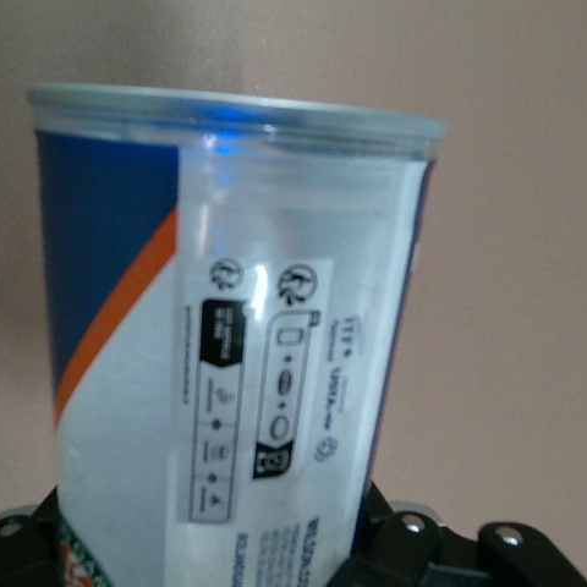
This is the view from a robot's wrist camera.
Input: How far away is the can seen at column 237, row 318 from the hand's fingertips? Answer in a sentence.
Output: The Euclidean distance from the gripper fingertips to the can seen at column 237, row 318 is 10.2 centimeters.
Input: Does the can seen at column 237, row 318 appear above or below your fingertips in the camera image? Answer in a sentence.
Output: In the camera image, the can seen at column 237, row 318 is above the fingertips.
